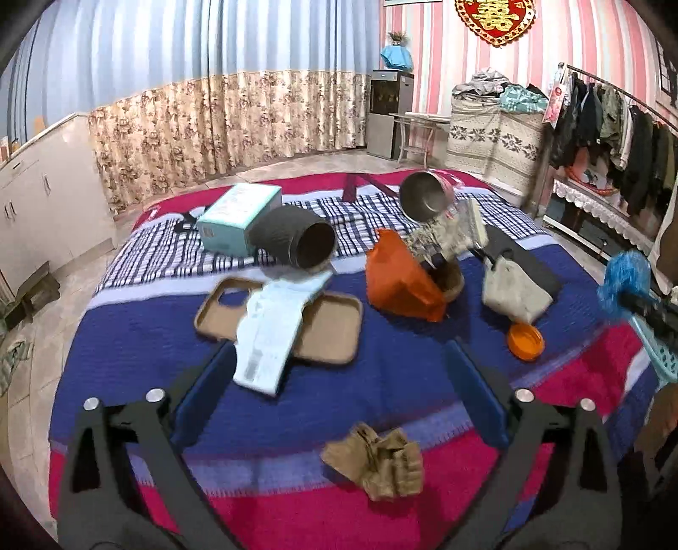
Query: Is a striped bed in the frame? Reply YES or NO.
Result: YES
Query: Please report the distance between the lens and the teal box. If something is missing from the image, reply NOT_FOUND.
Result: Its depth is about 285 millimetres.
Query: Which sits in front relative to the camera, point [490, 274] or point [362, 482]?
Result: Point [362, 482] sits closer.
Query: Has point [341, 114] got more than 1000 millimetres of space between it and the camera? Reply YES or NO.
Result: YES
